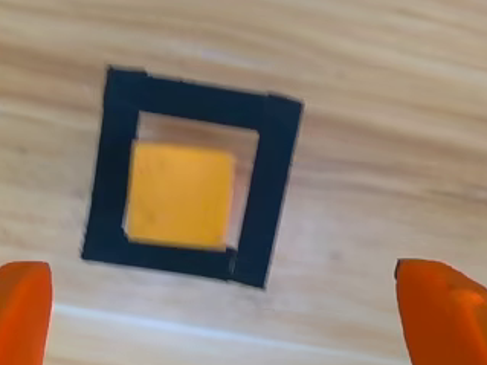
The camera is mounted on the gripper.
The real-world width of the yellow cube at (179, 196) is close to 41 mm.
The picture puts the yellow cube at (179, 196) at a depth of 239 mm.
